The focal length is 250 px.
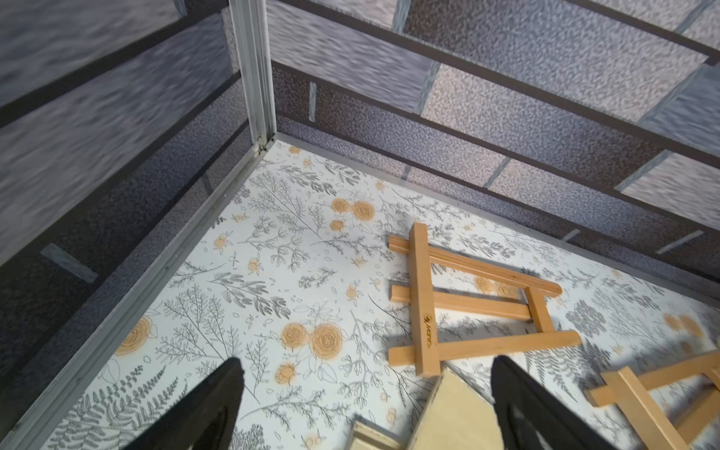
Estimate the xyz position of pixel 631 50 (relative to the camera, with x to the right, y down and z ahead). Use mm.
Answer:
(312, -188, 284)

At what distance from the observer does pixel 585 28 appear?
0.921 ft

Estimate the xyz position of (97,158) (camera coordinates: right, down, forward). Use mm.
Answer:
(-258, -61, 253)

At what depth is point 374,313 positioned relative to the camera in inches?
13.79

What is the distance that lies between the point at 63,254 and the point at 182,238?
125mm

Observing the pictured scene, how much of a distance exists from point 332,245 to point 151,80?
28.0 centimetres

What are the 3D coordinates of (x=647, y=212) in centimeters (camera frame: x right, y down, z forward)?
(49.1, -2.0, 42.4)

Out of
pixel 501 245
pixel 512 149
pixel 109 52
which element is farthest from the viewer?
pixel 501 245

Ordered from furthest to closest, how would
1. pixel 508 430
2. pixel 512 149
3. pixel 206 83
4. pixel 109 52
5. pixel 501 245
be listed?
pixel 501 245 → pixel 512 149 → pixel 206 83 → pixel 109 52 → pixel 508 430

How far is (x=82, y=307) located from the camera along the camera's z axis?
0.944 ft

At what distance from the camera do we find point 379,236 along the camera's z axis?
419 mm

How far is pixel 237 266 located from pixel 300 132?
0.872 ft

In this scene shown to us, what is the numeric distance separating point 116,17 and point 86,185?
0.484 ft

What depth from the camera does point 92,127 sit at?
0.789 ft

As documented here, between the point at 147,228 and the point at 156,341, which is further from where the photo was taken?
the point at 147,228

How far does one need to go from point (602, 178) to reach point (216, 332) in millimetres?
601

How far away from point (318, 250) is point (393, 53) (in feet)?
0.928

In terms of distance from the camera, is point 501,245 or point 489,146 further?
point 501,245

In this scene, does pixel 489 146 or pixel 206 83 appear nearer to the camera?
pixel 206 83

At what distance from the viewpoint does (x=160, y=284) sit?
1.051 feet

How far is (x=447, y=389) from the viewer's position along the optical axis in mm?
296

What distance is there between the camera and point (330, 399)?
28.8 cm

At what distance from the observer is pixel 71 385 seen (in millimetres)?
256
